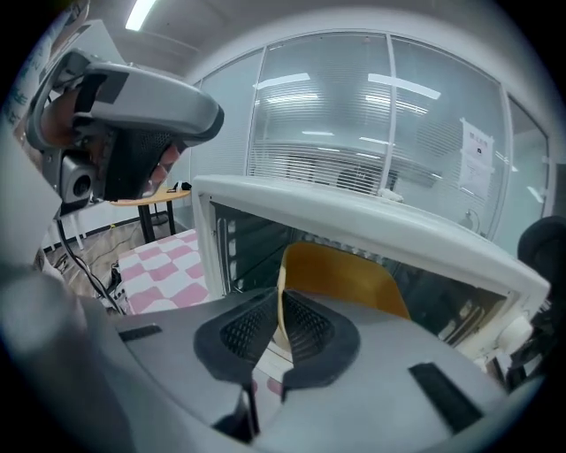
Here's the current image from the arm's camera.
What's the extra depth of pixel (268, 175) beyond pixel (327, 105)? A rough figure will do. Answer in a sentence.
That's about 351 millimetres.

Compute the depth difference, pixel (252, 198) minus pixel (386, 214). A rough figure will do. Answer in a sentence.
I'd say 39 millimetres.

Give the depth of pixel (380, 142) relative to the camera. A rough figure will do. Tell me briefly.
Somewhere near 630 millimetres.

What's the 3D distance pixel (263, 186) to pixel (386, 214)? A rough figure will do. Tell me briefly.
Around 82 millimetres, point to point.

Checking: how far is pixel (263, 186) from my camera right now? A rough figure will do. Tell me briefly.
Approximately 96 millimetres.

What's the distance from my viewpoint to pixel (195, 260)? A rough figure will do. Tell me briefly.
Looks like 369 millimetres.

